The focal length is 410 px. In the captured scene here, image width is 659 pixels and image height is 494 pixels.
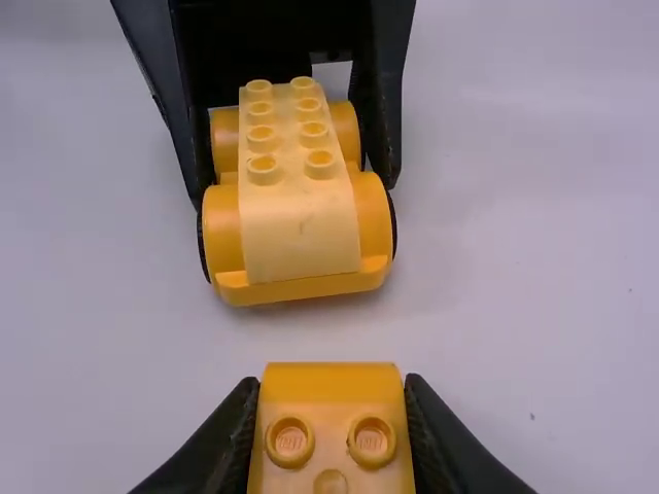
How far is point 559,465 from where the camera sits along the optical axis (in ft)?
0.343

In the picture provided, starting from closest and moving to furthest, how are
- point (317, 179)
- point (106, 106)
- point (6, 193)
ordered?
point (317, 179)
point (6, 193)
point (106, 106)

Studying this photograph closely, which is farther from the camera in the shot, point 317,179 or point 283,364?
point 317,179

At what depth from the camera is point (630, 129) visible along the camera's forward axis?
21.4 cm

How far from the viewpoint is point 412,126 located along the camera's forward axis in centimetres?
21.4

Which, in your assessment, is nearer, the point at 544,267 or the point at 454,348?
the point at 454,348

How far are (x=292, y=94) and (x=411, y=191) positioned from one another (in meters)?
0.065

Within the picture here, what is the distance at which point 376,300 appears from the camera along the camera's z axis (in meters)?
0.140

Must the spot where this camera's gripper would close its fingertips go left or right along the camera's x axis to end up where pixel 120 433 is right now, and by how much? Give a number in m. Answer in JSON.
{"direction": "left", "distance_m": 0.058}

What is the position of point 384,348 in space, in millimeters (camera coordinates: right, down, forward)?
(17, 30, 127)

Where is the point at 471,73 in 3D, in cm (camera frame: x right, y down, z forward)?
(9.0, -11.4, 25.6)

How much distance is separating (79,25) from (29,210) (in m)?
0.226

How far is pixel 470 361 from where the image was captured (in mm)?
124

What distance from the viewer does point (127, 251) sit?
6.10 inches

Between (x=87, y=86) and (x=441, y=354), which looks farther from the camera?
(x=87, y=86)

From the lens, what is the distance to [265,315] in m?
0.135

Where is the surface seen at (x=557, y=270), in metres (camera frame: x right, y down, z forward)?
(0.084, 0.007, 0.148)

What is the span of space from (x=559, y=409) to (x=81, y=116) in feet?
0.852

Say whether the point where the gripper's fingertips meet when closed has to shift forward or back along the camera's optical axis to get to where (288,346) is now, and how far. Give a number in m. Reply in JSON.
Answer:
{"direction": "forward", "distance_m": 0.033}

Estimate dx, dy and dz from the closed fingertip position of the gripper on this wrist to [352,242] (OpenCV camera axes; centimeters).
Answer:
(0.6, -3.8, 2.8)

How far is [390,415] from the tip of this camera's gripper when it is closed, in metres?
0.015

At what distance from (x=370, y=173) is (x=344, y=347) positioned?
0.057 metres

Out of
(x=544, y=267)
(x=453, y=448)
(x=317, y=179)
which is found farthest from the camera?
(x=544, y=267)

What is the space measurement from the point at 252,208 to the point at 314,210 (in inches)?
0.71

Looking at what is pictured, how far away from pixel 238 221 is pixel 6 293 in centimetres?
9.3

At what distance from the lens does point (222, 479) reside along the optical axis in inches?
2.43

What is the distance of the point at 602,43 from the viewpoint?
0.289m
